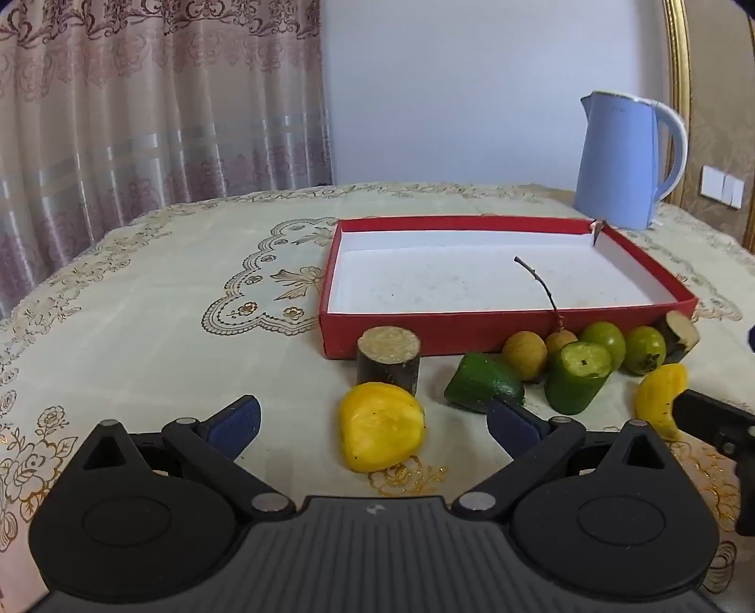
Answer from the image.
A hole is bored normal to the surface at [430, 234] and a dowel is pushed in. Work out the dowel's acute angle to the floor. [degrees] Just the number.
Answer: 18
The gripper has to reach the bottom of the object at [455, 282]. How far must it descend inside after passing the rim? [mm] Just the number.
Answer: 33
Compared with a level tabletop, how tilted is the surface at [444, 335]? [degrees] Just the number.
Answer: 86
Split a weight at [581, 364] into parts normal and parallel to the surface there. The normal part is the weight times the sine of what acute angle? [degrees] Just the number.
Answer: 79
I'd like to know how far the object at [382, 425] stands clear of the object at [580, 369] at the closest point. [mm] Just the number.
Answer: 77
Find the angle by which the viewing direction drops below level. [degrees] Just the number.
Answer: 31
